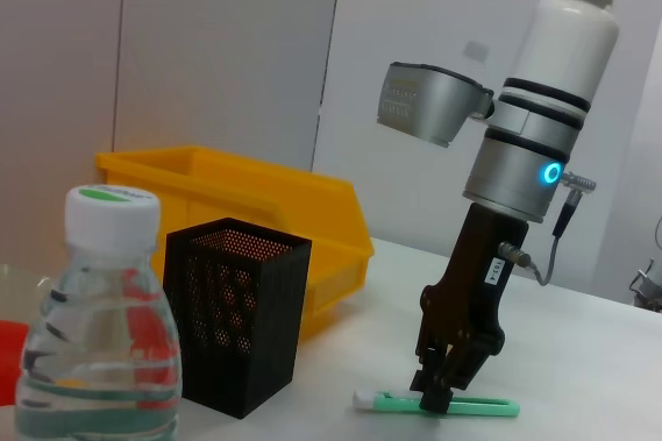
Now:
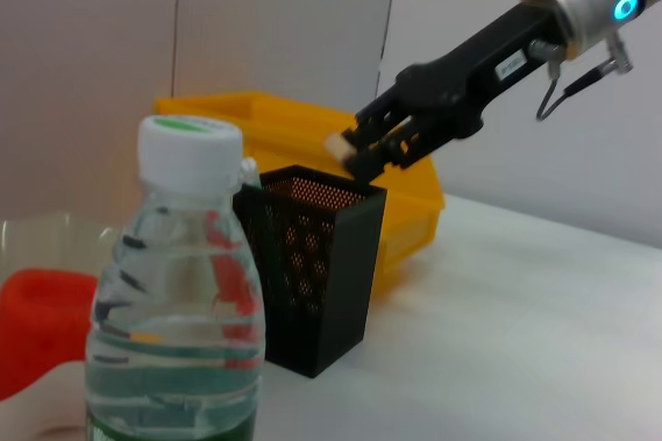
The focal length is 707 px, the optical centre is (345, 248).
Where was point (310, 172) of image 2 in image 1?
[241, 224]
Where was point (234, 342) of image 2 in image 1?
[151, 385]
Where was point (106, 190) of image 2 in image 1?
[46, 240]
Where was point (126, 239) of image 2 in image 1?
[53, 293]
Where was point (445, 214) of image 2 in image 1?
[374, 261]
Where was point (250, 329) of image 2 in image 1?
[167, 373]
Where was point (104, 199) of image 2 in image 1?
[43, 249]
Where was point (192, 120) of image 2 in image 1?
[115, 190]
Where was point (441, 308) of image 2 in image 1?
[369, 350]
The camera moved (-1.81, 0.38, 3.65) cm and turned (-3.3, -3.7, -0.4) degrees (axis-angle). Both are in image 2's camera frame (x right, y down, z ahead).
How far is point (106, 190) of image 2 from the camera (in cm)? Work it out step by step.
Same point in image 1: (46, 240)
Lens distortion: small
With the camera's turn undone = (46, 240) rotated by (3.3, 3.7, 0.4) degrees = (98, 198)
Disparity in x = 98 − 106 = -8 px, too small to triangulate
Depth by eye ≈ 56.1 cm
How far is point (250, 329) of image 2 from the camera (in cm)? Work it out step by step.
Same point in image 1: (167, 373)
Lens distortion: small
With the camera's turn undone = (167, 373) rotated by (3.3, 3.7, 0.4) degrees = (215, 329)
Disparity in x = 215 − 250 = -35 px
Pixels from centre = 215 − 345 = -130 px
Depth = (focal length × move right − pixels from centre × move ahead) ÷ disparity = (707 × (-1.81) − (-130) × 3.65) ÷ (-35) = (-1279.67 − (-474.5)) ÷ (-35) = -805.17 ÷ (-35) = 23.0 cm
